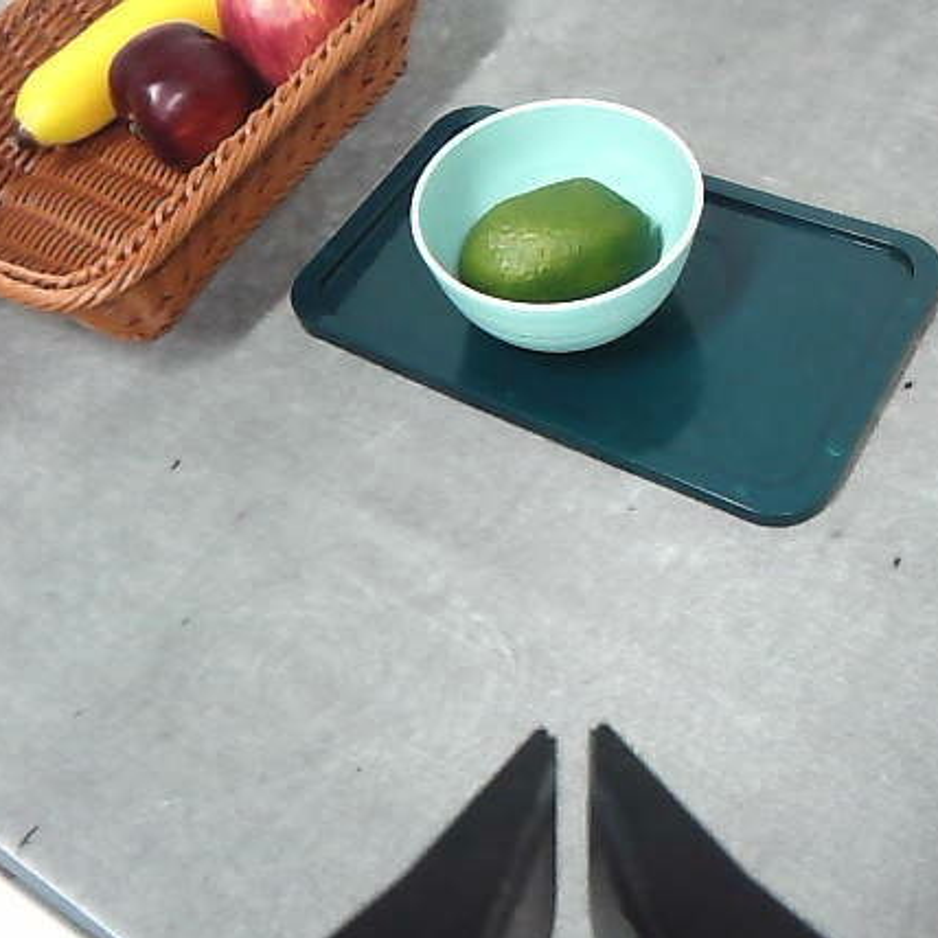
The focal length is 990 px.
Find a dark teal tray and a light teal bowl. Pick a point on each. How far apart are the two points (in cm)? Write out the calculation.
Dark teal tray: pixel (741, 395), depth: about 41.7 cm
Light teal bowl: pixel (553, 141), depth: about 43.5 cm
Difference across the image: about 13.9 cm
Depth difference = 43.5 - 41.7 = 1.8 cm
Distance = sqrt(difference across the image^2 + depth difference^2) = sqrt(13.9^2 + 1.8^2) = 14.0 cm
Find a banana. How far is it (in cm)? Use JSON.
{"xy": [64, 97], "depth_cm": 49.5}
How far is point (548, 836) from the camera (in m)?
0.102
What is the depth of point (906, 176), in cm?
47.9
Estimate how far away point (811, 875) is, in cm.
32.2
